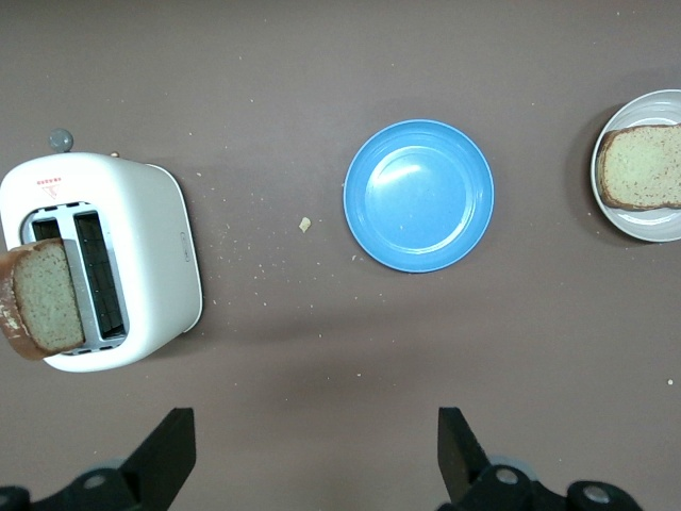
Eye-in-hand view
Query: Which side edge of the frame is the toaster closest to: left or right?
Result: left
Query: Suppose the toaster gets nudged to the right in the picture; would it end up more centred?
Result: yes
